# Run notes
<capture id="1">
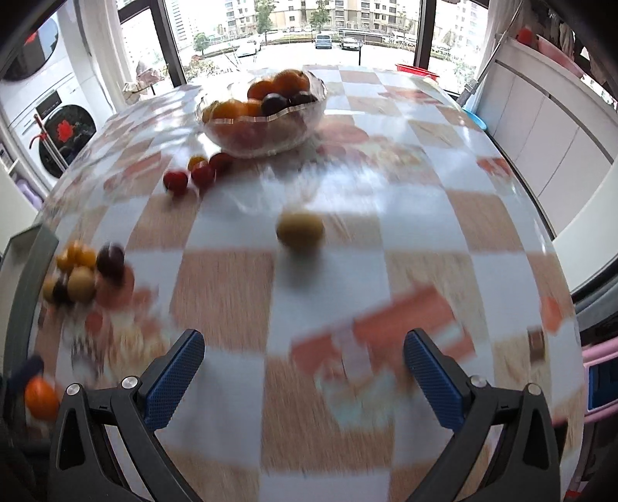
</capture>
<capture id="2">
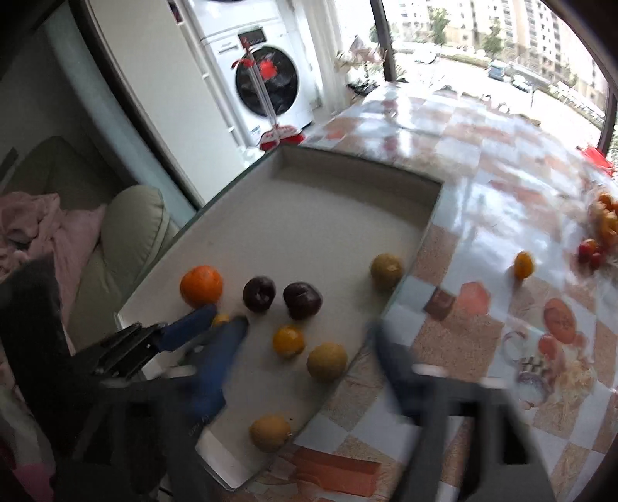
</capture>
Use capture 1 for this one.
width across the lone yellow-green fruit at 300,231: 0.029 m
